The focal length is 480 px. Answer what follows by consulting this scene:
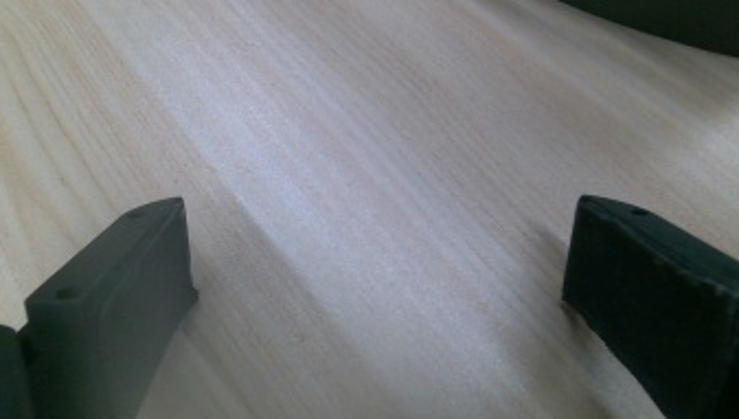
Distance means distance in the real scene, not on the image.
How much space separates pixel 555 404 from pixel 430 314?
0.095 ft

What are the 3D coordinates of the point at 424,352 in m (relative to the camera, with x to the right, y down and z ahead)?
(0.011, 0.029, 0.099)

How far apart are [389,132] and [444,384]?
5.8 cm

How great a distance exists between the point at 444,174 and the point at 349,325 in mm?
41

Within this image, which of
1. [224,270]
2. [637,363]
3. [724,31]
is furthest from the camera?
[724,31]

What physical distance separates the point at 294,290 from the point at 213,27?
0.076 m

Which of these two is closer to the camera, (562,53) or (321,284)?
(321,284)

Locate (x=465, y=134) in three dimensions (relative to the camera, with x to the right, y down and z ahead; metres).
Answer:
(0.023, -0.018, 0.117)

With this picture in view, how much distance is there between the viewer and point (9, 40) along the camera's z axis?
0.121 meters

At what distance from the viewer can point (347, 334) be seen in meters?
0.099

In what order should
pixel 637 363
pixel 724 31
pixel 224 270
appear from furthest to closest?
pixel 724 31 > pixel 224 270 > pixel 637 363

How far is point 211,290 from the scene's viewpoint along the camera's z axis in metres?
0.101

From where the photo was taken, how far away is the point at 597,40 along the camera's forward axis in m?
0.129

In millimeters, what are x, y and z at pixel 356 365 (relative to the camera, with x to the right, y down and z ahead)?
(-3, 31, 97)

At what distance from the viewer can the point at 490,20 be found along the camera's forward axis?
0.427 ft

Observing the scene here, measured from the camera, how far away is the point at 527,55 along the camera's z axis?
127mm

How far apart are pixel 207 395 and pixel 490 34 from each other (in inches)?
4.39

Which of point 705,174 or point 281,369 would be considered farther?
point 705,174

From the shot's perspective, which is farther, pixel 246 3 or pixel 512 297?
pixel 246 3

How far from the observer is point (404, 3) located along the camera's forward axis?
0.131 meters

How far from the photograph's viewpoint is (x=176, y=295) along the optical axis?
83mm

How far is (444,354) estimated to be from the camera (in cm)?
9.9

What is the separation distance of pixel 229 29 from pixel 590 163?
0.323ft
